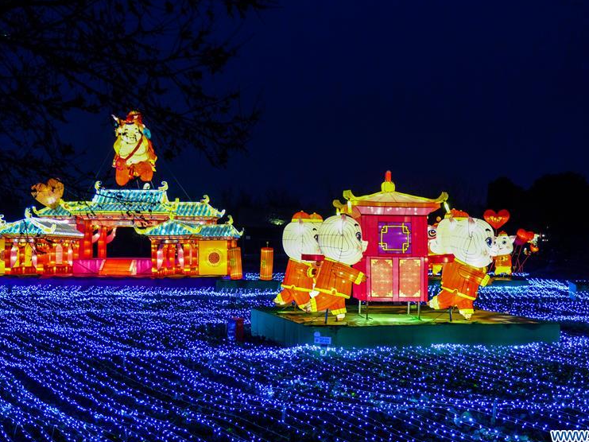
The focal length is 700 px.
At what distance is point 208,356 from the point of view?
936cm

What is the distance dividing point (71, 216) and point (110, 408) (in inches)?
701

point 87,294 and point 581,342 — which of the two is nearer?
point 581,342

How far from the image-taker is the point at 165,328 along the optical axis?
1241cm

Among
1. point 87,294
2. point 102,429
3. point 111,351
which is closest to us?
point 102,429

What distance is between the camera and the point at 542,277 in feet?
90.1

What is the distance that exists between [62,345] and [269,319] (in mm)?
3220

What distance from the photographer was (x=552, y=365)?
29.3ft

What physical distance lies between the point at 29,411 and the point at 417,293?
7121 millimetres

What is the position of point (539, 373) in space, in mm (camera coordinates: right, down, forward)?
(2945, 1832, 8389)

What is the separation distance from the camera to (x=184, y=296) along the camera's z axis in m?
19.0

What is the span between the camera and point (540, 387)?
7.57m

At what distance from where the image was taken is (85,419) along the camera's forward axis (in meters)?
6.41

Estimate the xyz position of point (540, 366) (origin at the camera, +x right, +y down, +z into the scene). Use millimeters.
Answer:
(3112, 1843, 8806)

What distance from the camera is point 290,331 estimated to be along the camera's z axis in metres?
10.8

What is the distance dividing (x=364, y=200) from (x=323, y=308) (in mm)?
2164

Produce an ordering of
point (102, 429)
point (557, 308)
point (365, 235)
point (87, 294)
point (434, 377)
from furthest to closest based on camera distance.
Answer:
point (87, 294) > point (557, 308) > point (365, 235) > point (434, 377) > point (102, 429)

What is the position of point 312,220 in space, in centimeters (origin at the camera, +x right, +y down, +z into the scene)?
(30, -1, 1153)

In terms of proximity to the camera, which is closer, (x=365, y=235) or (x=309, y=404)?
(x=309, y=404)

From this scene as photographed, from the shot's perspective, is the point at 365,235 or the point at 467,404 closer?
the point at 467,404

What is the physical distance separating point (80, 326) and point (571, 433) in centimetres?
924

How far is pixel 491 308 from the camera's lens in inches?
637

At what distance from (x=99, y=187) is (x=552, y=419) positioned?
4377mm
